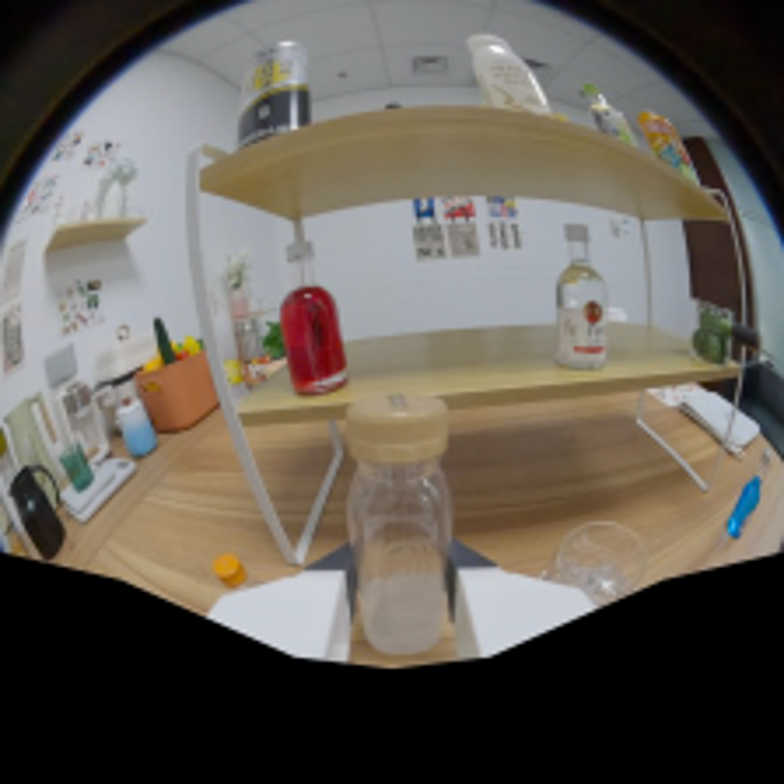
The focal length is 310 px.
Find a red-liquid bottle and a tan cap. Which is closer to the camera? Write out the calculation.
Red-liquid bottle: pixel (309, 313), depth ~ 17.5 cm
Tan cap: pixel (386, 428), depth ~ 8.6 cm
Comparison: 8.6 < 17.5
Closer to the camera: tan cap
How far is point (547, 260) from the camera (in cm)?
173.0
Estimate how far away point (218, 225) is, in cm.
115.6
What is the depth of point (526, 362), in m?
0.205
